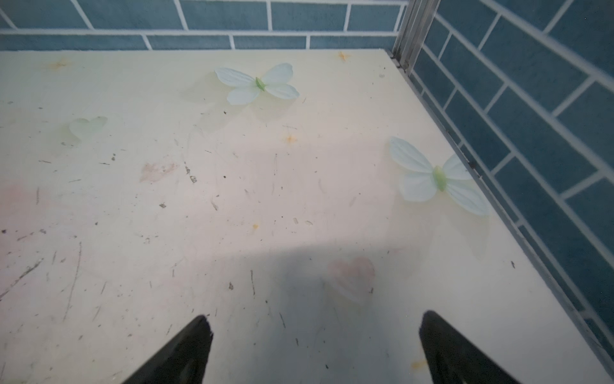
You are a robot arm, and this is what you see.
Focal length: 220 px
Q1. Depth-wise, the spot at (144, 300) or the spot at (446, 167): which comes first? Reply in plain English.
A1. I'd say the spot at (144, 300).

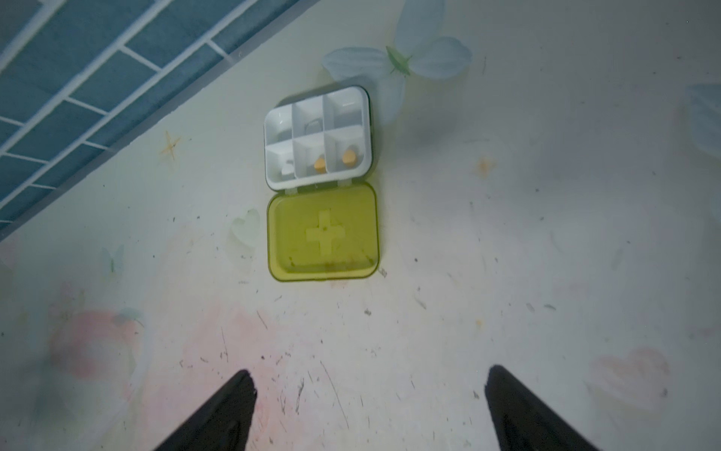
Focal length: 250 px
Q2. Depth-wise, the spot at (343, 430) or the spot at (589, 262): which comes first? Reply in plain English.
A2. I'd say the spot at (589, 262).

